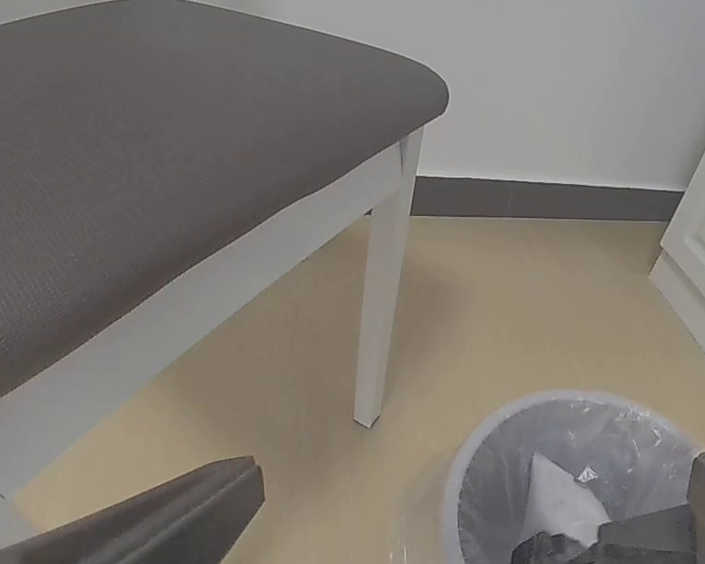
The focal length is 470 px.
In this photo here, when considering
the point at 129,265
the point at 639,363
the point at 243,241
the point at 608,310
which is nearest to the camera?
the point at 129,265

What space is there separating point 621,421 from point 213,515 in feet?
1.190

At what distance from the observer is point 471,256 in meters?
0.863

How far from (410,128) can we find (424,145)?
0.601 meters

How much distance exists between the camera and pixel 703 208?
661 mm

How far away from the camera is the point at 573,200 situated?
950mm

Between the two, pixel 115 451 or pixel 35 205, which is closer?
pixel 35 205

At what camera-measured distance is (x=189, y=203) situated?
0.572 ft

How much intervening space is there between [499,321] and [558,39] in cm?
51.0

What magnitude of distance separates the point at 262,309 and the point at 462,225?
44.0 centimetres

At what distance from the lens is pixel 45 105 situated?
219mm

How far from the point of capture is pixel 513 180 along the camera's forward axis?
91.0cm

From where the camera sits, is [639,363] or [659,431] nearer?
[659,431]

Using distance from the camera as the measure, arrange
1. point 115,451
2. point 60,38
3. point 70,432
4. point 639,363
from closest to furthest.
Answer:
point 70,432, point 60,38, point 115,451, point 639,363

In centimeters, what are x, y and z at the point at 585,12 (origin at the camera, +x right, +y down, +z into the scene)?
(38.9, -47.3, 67.4)

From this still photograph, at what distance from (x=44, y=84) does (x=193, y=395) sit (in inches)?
17.90

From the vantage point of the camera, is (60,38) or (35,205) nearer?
(35,205)

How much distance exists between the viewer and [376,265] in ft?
1.394

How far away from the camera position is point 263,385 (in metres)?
0.636

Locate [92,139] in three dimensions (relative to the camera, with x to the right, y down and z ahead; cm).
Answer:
(-11.6, -5.9, 19.7)

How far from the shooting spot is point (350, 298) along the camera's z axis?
0.770 m

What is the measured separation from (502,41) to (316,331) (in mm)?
568

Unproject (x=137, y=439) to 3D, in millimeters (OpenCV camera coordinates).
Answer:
(-264, 191, 564)
